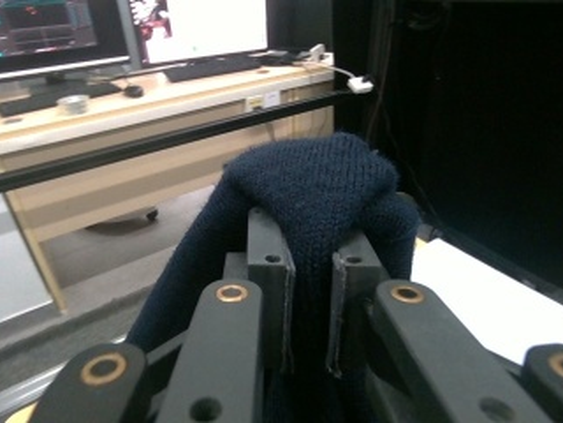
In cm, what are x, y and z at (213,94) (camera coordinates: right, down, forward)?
(-26.7, -46.0, 148.5)

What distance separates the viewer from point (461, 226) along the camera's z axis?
1.549 meters

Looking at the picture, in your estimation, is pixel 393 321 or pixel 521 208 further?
pixel 521 208

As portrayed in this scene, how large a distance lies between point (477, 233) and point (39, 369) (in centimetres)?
167.3

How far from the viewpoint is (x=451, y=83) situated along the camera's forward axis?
1.499 meters

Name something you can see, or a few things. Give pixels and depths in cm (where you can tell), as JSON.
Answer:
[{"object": "wooden desk", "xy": [152, 106], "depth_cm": 134.9}, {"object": "knit fabric", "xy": [317, 187]}]

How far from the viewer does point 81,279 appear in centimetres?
164.6

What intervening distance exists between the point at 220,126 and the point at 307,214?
46.23 inches

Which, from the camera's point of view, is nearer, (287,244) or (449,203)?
(287,244)

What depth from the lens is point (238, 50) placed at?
1.886m

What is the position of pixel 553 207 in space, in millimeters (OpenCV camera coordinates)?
(892, -15, 1300)

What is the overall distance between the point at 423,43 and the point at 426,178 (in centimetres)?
53.5

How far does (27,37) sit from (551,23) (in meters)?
1.757

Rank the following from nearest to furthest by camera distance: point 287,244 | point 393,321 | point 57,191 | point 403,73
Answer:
point 393,321 → point 287,244 → point 57,191 → point 403,73

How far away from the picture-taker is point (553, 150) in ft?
4.112

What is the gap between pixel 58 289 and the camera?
144.8 cm

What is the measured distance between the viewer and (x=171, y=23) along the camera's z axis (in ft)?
5.378

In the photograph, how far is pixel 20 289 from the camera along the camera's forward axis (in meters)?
1.332
